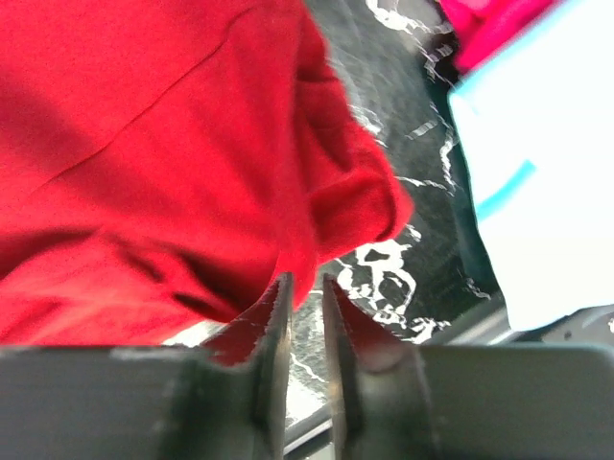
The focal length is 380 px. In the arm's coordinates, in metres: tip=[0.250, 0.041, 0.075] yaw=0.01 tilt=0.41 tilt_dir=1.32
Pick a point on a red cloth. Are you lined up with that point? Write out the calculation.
Red cloth: at (188, 160)
Going straight down, the gripper lands at: (297, 233)
Gap right in the image ~ -0.050 m
Gap up in the image ~ 0.035 m
Image right, in the arm's axes = (cos(yaw), sin(yaw)) = (cos(0.01), sin(0.01)) = (1.000, 0.010)
Image up, in the arm's axes = (-sin(yaw), cos(yaw)) = (-0.010, 1.000)
Move = gap right * image right + gap up * image up = -0.050 * (1.000, 0.010) + 0.035 * (-0.010, 1.000) = (-0.050, 0.035) m
Goal = tip + move = (0.250, 0.041) + (-0.050, 0.035) = (0.200, 0.076) m
Distance to move = sqrt((-0.050)**2 + 0.035**2) = 0.061 m
Lined up (within 0.02 m)? 0.061 >= 0.02, so no
